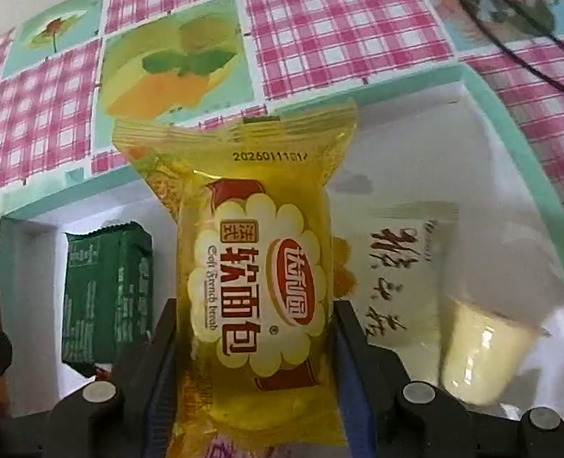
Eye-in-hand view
Question: Distance from the point at (x=209, y=288) to the white tray near (x=506, y=152)? No need to be exact.
Answer: 17 centimeters

Question: Estimate how far from the lens the white tray near (x=506, y=152) is. No need to be exact.
Answer: 19 centimeters

Question: Please tell me the depth of the point at (x=69, y=80) as seen from the camera. No need to be exact.
Answer: 30 centimeters

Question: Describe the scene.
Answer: A gripper with dark fingers holds a yellow snack package with Chinese writing above a white tray with a green rim. The tray also holds a dark green wrapped item, a pale packet and a small cream-colored item. Under the tray is a cloth with pink checks and fruit pictures.

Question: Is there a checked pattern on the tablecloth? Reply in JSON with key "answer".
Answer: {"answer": "yes"}

